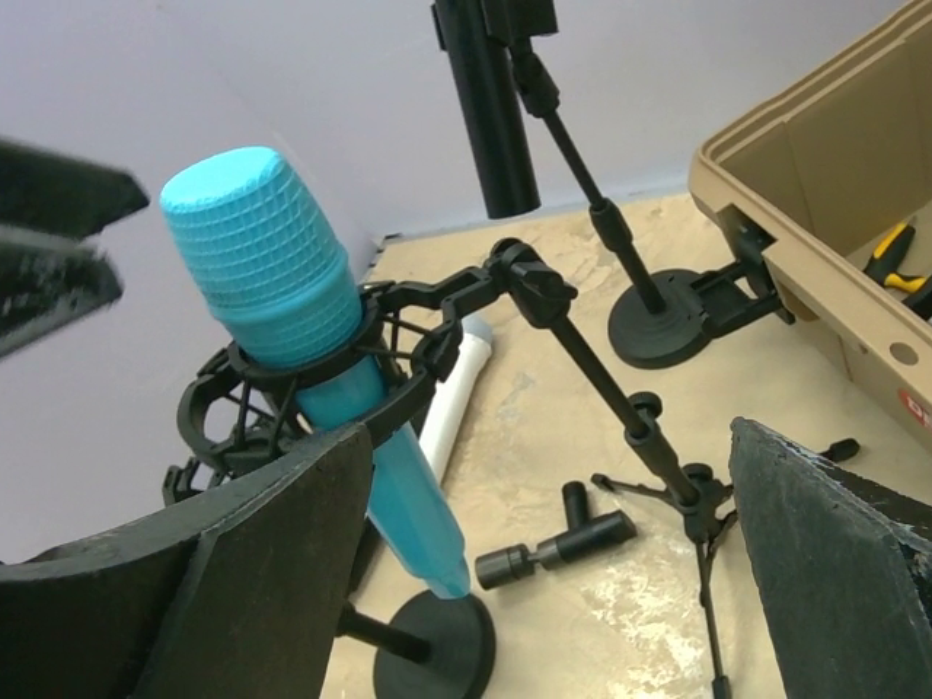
Applying a synthetic depth-of-field filter focused right near the lens, which would lose more detail, the microphone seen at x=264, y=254 or the black mic?
the black mic
Cropping slivers off the image's lower edge, which object is lost sooner, the black mic or the microphone?
the microphone
After turning the picture upside down, would the microphone end up nearer the bottom edge than the black mic?
no
If the black mic is ranked as less distant from the camera than the microphone, is that ranking wrong or correct?
wrong
If the black mic drifted to the left in the image and the microphone didn't move, would the two get closer horizontally?
yes
If the microphone had to be moved to sit on the centre marker, should it go left or right?
right
